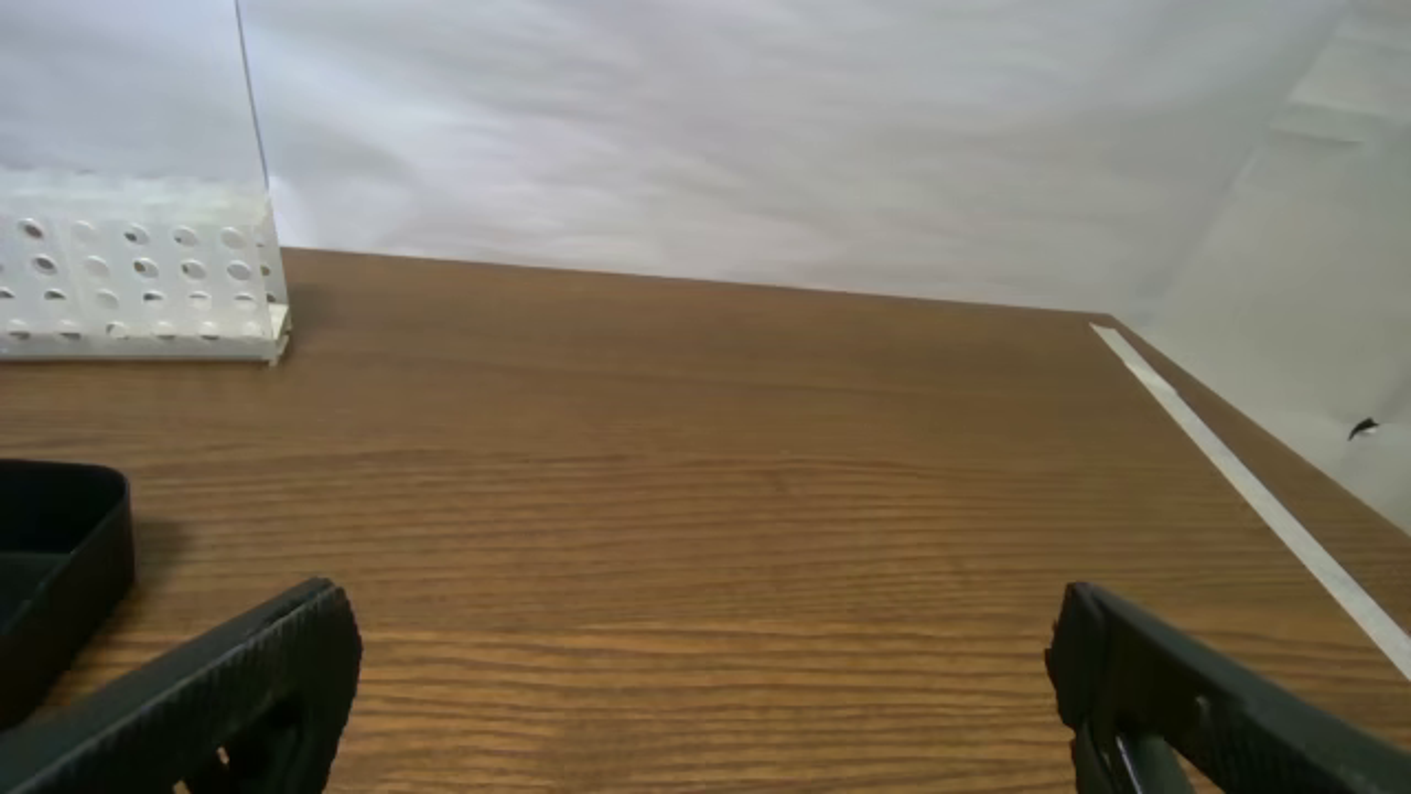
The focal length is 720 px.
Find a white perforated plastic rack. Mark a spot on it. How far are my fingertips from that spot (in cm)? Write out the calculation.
Where the fingertips would meet: pixel (704, 625), depth ≈ 9.9 cm
White perforated plastic rack: pixel (139, 256), depth ≈ 38.6 cm
Ahead = object depth - fingertip depth = 38.6 - 9.9 = 28.7 cm
Right of the fingertips ≈ -30.3 cm
Down from the fingertips ≈ -11.0 cm
Straight-line distance = sqrt(ahead^2 + right^2 + down^2) = sqrt(28.7^2 + (-30.3)^2 + (-11.0)^2) = 43.2 cm
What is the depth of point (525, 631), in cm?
30.4
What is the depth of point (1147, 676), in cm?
7.7
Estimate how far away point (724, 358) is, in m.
0.534
